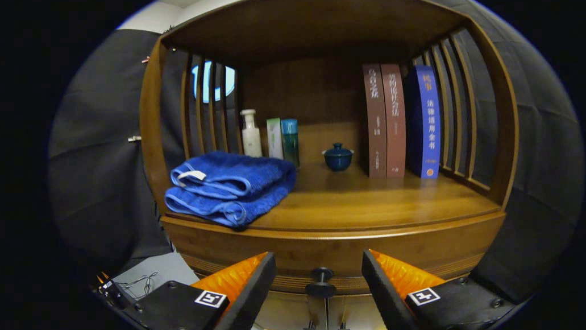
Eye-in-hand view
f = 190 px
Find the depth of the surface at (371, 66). 297 millimeters
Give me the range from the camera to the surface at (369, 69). 300 millimeters
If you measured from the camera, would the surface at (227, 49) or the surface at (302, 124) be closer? the surface at (227, 49)
